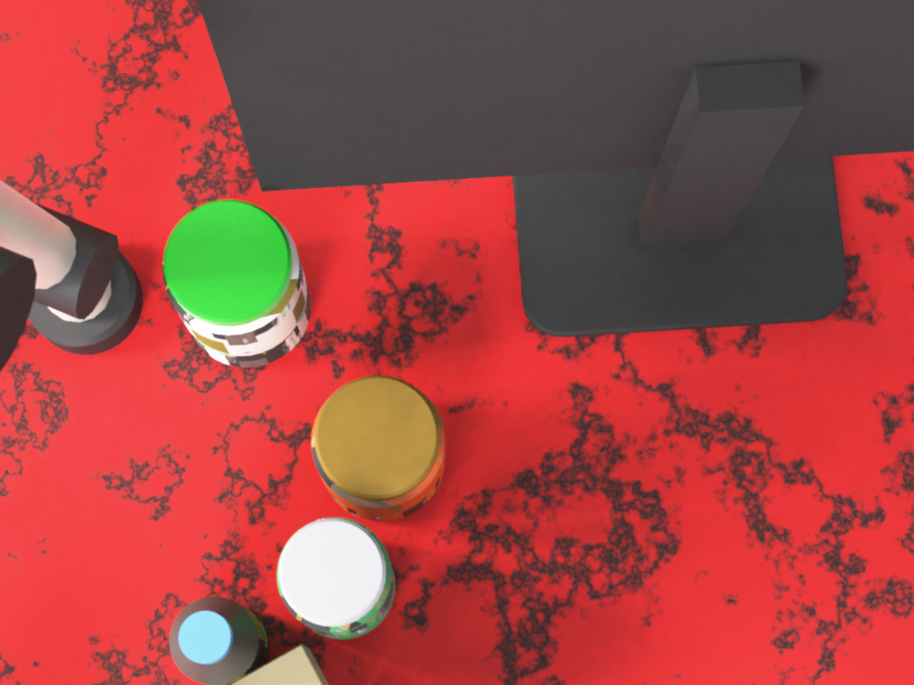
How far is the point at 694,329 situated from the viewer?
1.16 m

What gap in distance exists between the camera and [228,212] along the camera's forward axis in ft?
3.43

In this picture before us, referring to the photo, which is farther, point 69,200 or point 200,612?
point 69,200

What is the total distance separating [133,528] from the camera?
44.46 inches

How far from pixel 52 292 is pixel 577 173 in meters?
0.36

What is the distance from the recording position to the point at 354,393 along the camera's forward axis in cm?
105.0

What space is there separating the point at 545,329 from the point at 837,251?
20.5cm

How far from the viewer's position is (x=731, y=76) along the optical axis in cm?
90.4

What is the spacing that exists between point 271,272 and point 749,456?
344 millimetres

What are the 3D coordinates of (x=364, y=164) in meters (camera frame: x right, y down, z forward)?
(-0.055, -0.106, 1.029)

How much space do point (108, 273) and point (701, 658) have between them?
1.480 ft

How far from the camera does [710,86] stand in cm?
90.3

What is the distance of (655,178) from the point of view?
1.07 metres

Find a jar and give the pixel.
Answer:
(336,578)

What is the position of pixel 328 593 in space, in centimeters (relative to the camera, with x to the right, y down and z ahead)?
(-7.5, 14.6, 100.3)

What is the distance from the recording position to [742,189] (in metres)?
1.04

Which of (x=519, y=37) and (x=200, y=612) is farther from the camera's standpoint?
(x=200, y=612)

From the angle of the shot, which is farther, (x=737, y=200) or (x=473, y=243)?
(x=473, y=243)
